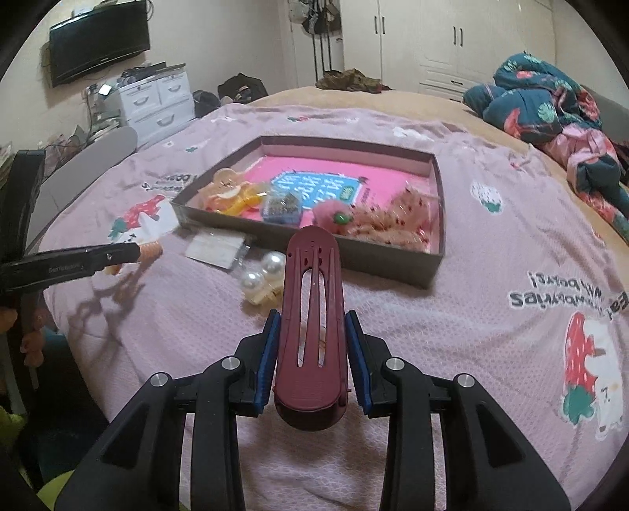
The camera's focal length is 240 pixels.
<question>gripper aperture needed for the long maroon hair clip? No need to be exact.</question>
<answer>Approximately 3 centimetres.</answer>
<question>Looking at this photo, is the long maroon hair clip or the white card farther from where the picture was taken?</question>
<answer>Farther: the white card</answer>
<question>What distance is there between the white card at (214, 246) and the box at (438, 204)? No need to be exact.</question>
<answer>Close to 24 centimetres.</answer>
